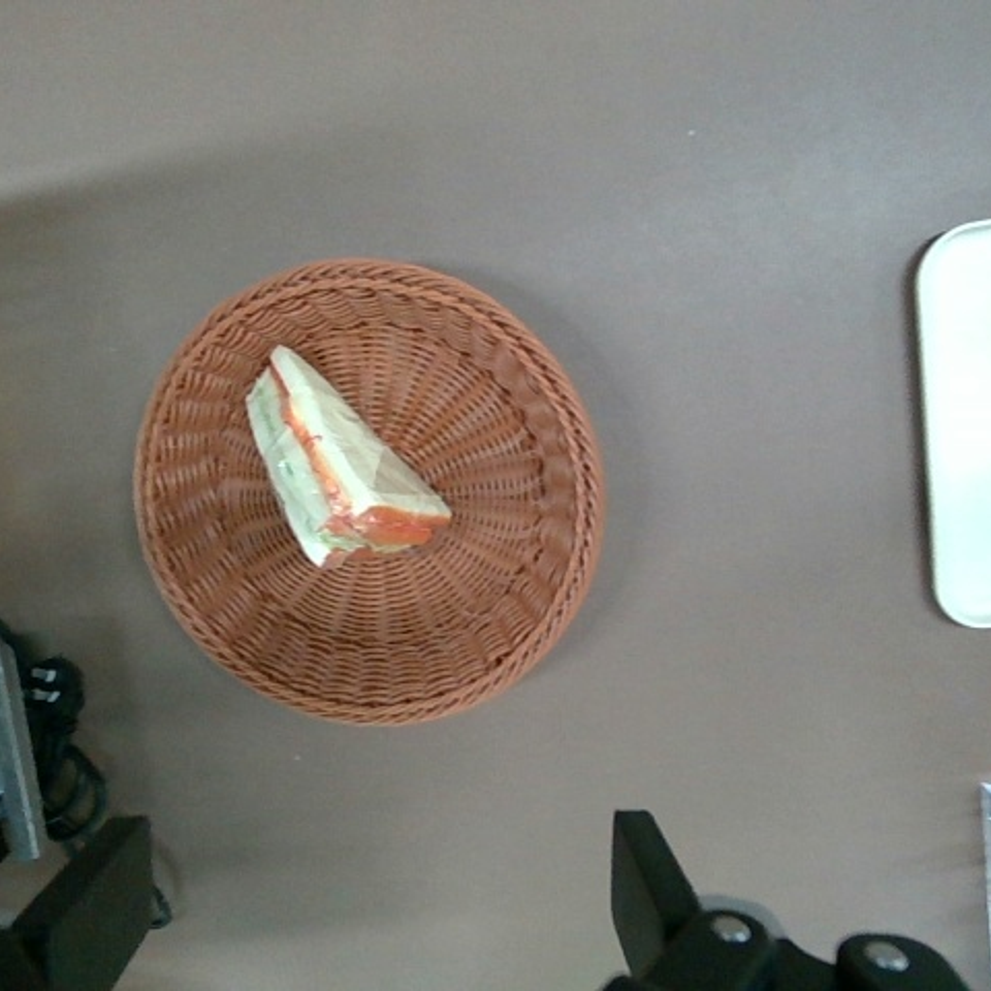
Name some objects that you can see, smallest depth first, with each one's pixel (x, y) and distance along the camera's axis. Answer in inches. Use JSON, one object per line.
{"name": "sandwich", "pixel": [343, 494], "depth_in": 16.7}
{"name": "brown wicker basket", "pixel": [438, 368], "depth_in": 20.3}

